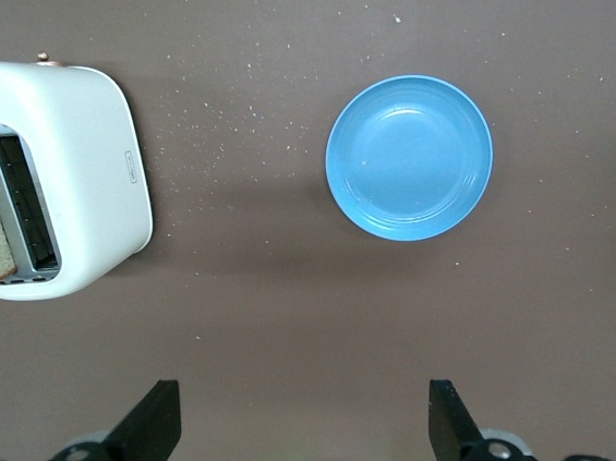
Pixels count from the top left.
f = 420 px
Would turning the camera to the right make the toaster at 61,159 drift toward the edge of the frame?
Yes.
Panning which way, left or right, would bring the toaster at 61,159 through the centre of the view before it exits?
Left.
